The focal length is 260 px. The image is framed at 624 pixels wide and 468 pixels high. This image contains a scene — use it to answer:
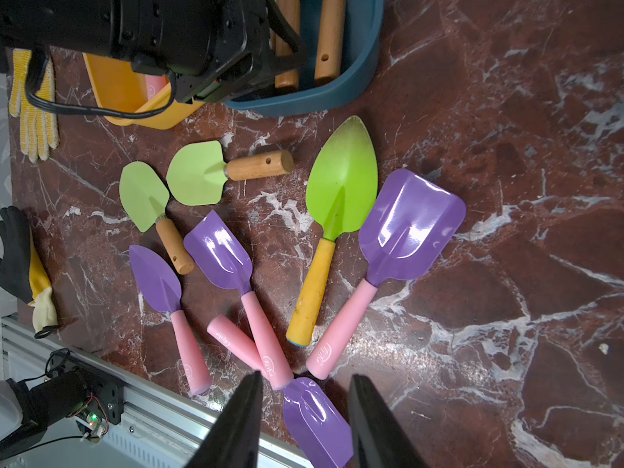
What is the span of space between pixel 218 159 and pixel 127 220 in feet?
0.64

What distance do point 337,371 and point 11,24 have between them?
0.33 meters

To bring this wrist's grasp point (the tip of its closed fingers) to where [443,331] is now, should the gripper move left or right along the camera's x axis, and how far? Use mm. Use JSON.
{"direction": "right", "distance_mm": 122}

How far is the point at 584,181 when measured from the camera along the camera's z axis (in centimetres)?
20.5

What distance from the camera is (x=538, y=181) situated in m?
0.21

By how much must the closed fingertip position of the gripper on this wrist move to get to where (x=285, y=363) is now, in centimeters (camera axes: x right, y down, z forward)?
(-2.7, 8.0, 18.9)

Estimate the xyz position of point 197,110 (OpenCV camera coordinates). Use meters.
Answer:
(-0.148, -0.147, 0.334)

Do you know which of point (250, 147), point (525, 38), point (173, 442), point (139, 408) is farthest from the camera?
point (139, 408)

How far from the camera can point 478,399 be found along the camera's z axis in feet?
0.78

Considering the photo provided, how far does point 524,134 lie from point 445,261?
0.368 ft

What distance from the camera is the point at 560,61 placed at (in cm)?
20.6

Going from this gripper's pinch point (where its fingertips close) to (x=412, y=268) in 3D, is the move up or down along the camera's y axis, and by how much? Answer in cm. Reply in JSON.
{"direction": "up", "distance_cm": 2.2}

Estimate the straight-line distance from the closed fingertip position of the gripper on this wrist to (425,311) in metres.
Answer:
0.19

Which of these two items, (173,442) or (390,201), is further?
(173,442)

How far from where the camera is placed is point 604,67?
19.8 cm

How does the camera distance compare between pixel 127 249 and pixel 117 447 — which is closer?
pixel 127 249

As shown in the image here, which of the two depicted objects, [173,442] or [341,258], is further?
[173,442]

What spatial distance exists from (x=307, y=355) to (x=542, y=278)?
0.23 meters

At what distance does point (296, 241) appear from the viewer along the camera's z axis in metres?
0.29

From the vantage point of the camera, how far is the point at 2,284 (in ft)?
1.60

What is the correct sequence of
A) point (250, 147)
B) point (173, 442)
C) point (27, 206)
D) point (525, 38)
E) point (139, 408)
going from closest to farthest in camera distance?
point (525, 38) < point (250, 147) < point (173, 442) < point (139, 408) < point (27, 206)

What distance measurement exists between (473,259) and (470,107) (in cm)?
12.1

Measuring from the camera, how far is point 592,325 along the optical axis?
8.20 inches

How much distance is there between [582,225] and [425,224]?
0.11m

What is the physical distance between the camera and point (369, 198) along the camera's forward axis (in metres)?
0.25

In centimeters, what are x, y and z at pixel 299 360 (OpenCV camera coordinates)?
(-1.5, 13.5, 30.1)

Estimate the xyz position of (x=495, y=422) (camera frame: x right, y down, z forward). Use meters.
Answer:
(0.160, 0.153, 0.234)
